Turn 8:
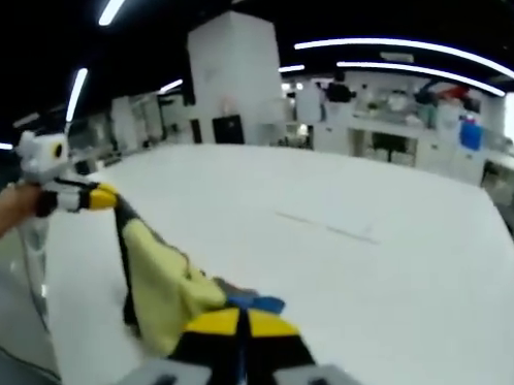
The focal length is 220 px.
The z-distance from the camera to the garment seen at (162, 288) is 14cm.
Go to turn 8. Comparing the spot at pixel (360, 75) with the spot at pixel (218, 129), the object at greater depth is the spot at pixel (360, 75).
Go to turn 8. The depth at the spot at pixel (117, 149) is 475cm.
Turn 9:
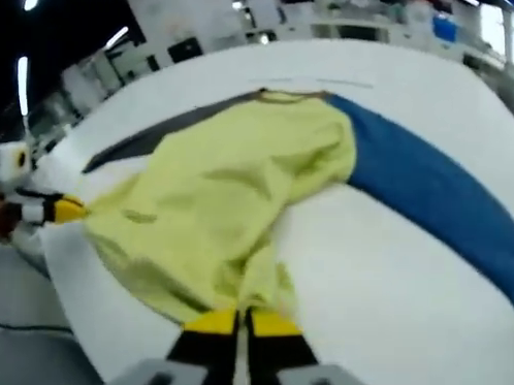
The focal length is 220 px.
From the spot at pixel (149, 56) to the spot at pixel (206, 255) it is 365cm.
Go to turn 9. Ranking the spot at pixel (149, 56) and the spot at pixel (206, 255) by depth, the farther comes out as the spot at pixel (149, 56).
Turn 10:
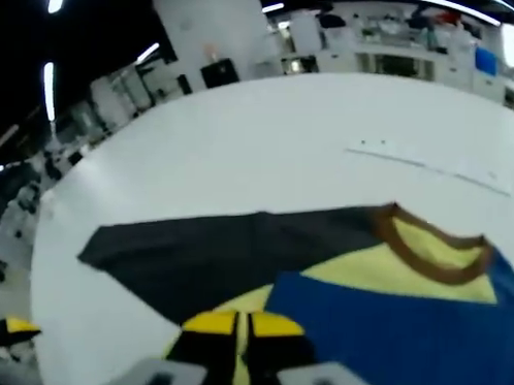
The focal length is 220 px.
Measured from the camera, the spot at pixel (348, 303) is 14cm away.
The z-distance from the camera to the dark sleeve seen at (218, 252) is 22cm.
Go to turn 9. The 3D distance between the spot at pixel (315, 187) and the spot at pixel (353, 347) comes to 14cm.
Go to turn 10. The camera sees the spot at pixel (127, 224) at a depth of 32cm.
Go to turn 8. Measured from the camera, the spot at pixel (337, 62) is 525cm away.
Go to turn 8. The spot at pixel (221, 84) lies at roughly 280cm from the camera.
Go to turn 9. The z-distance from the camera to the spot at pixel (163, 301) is 15cm.
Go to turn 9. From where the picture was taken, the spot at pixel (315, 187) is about 20cm away.
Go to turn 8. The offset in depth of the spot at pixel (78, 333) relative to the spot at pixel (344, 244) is -19cm.
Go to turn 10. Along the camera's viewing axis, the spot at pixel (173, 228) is 27cm out.
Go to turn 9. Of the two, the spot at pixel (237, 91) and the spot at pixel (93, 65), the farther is the spot at pixel (93, 65).
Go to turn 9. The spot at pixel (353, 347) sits 11cm from the camera.
